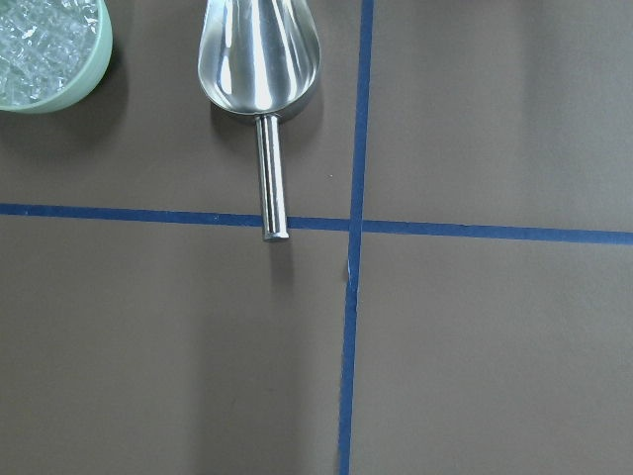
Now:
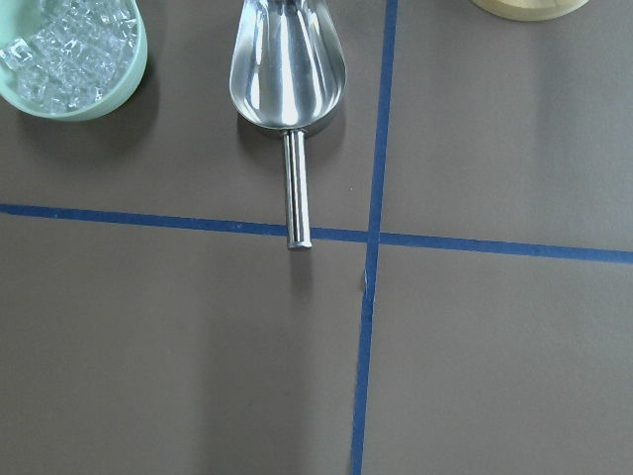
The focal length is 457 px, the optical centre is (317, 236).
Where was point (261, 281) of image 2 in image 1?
[240, 274]
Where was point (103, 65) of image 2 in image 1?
[66, 53]
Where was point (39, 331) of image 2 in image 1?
[13, 332]
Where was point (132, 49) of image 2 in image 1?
[94, 35]
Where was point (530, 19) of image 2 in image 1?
out of view
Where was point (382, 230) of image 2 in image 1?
[364, 217]
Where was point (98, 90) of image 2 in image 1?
[61, 80]
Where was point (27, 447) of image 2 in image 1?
[7, 451]
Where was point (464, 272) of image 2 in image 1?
[451, 259]
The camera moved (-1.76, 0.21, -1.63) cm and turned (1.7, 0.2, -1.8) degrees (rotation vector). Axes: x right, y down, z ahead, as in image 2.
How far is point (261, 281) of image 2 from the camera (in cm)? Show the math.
In image 1: (240, 274)
Lens distortion: small
With the camera's turn undone = (240, 274) rotated by (-1.7, -0.2, 1.8) degrees = (237, 285)
Parallax in x = 237 − 261 = -24 px
Pixels from centre = 237 − 317 = -80 px
Depth = (focal length × move right − pixels from centre × move ahead) ÷ parallax = (457 × (-1.76) − (-80) × (-1.63)) ÷ (-24) = (-804.32 − 130.4) ÷ (-24) = -934.72 ÷ (-24) = 38.9 cm
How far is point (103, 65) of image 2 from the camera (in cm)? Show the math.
In image 1: (66, 53)
Lens distortion: small
With the camera's turn undone = (66, 53) rotated by (-1.7, -0.2, 1.8) degrees = (72, 61)
Parallax in x = 72 − 103 = -31 px
Pixels from centre = 72 − 317 = -245 px
Depth = (focal length × move right − pixels from centre × move ahead) ÷ parallax = (457 × (-1.76) − (-245) × (-1.63)) ÷ (-31) = (-804.32 − 399.35) ÷ (-31) = -1203.67 ÷ (-31) = 38.8 cm
